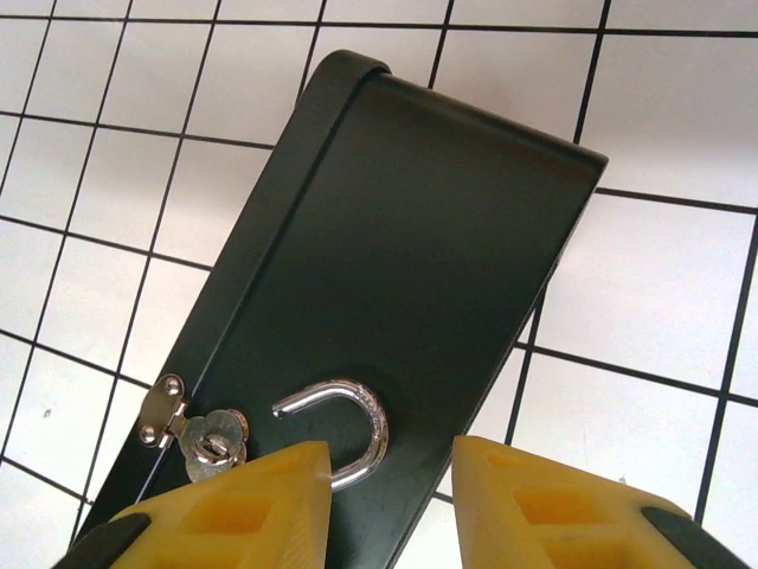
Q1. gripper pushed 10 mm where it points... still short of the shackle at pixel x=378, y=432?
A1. Yes

